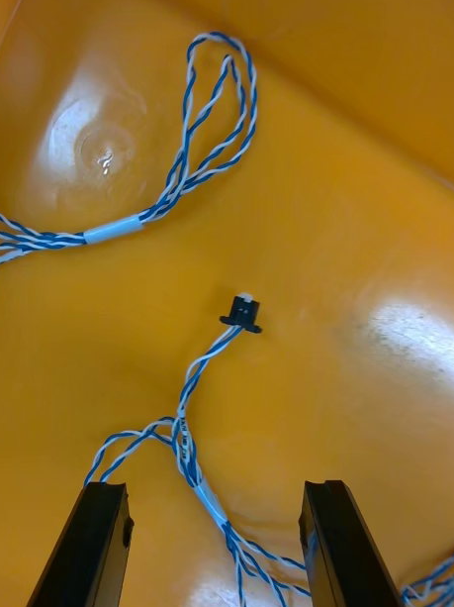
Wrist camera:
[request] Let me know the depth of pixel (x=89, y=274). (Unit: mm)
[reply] 139 mm
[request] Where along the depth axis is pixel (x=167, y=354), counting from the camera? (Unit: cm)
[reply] 14.4 cm
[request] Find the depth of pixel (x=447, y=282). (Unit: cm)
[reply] 14.8 cm
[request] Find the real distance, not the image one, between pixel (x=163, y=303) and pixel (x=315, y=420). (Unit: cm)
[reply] 7.3 cm
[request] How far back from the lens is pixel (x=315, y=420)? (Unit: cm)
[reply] 15.1 cm
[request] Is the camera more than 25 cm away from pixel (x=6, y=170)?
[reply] no
